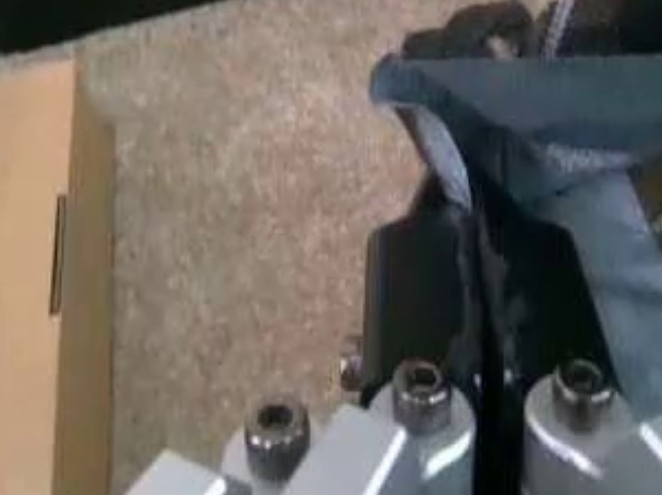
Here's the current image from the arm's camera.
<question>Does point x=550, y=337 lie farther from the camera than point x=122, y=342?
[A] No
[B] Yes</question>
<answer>A</answer>
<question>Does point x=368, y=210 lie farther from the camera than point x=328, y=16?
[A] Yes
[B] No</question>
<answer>B</answer>
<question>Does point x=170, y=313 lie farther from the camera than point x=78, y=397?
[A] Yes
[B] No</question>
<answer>A</answer>
